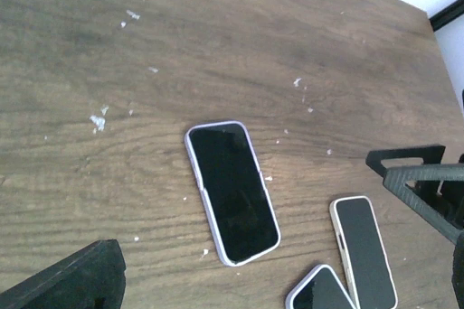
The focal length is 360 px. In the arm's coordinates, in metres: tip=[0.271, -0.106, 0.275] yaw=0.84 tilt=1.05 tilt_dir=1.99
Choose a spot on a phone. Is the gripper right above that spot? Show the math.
Phone: at (221, 152)
Where the gripper would land: (101, 295)
Error right in the image ≈ 0.090 m
Error up in the image ≈ 0.147 m
Image right, in the arm's axes = (cos(yaw), sin(yaw)) = (cos(0.84), sin(0.84)) = (0.667, 0.745)
Image up, in the arm's axes = (-sin(yaw), cos(yaw)) = (-0.745, 0.667)
Move = error right · image right + error up · image up = 0.090 · (0.667, 0.745) + 0.147 · (-0.745, 0.667) = (-0.049, 0.165) m
Goal = tip + move = (0.271, -0.106) + (-0.049, 0.165) = (0.222, 0.059) m
Distance to move = √((-0.049)² + 0.165²) = 0.172 m
Lined up (within 0.02 m)? 0.172 ≥ 0.02, so no
